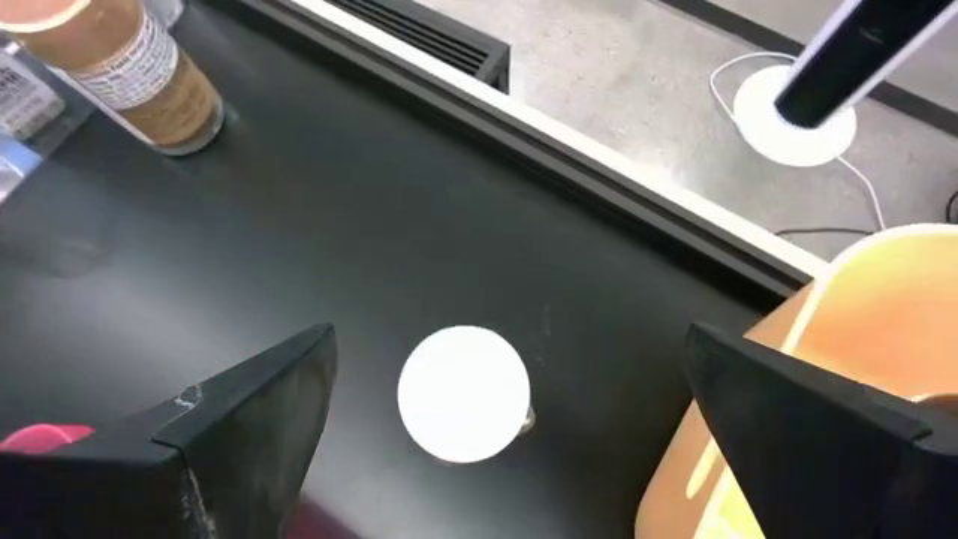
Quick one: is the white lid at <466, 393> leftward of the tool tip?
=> Yes
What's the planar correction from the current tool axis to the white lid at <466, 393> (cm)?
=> Left by 1.4 cm; down by 4.5 cm
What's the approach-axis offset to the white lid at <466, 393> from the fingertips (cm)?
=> 4.7 cm
